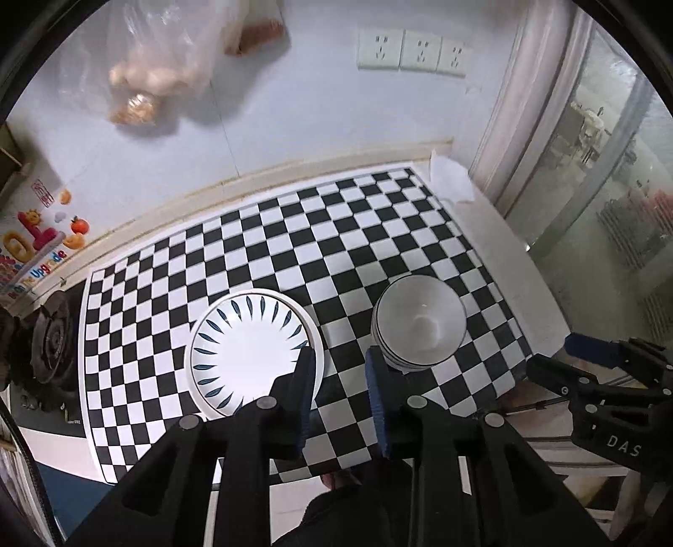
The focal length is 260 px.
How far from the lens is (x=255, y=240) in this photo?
48.0cm

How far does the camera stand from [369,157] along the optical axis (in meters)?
0.57

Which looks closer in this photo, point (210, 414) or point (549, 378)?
point (549, 378)

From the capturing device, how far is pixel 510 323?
0.40m

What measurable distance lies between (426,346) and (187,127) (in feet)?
1.88

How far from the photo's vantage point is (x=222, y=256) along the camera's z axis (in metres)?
0.47

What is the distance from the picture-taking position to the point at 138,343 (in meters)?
0.39

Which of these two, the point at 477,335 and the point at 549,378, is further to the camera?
the point at 477,335

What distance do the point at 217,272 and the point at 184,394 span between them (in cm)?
23.4

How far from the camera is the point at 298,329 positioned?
14.29 inches

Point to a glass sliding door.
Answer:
(598, 210)

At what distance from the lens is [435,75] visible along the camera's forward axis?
41.5cm

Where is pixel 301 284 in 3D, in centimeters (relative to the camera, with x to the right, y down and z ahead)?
(-6.1, -0.5, 43.8)

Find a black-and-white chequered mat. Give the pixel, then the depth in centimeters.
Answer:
[295,253], 46.5 centimeters

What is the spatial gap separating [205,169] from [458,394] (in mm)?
646

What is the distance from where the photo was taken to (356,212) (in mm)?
501

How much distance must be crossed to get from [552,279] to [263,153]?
2.622ft

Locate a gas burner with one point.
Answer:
[53, 335]

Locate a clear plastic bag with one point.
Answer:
(159,55)

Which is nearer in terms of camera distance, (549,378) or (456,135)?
(549,378)

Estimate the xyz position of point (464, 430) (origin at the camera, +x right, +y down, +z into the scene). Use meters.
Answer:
(0.038, 0.043, 0.063)
